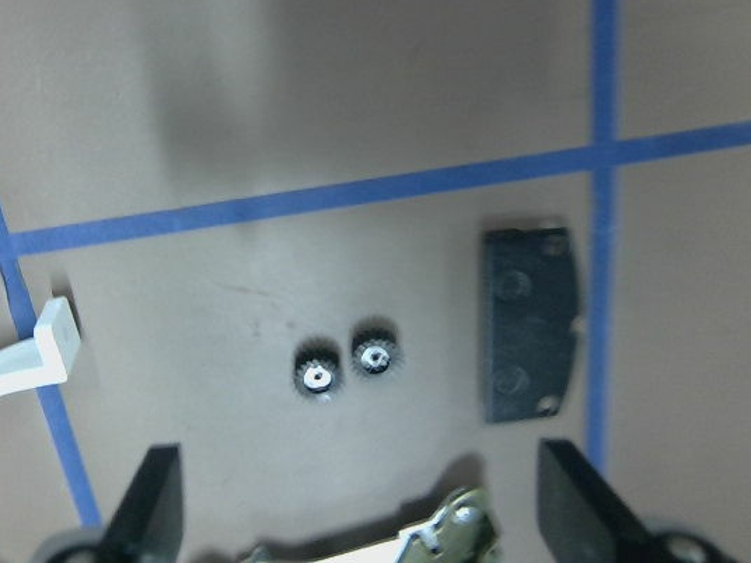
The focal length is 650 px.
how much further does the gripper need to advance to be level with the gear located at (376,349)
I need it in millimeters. 119 mm
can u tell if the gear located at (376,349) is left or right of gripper right
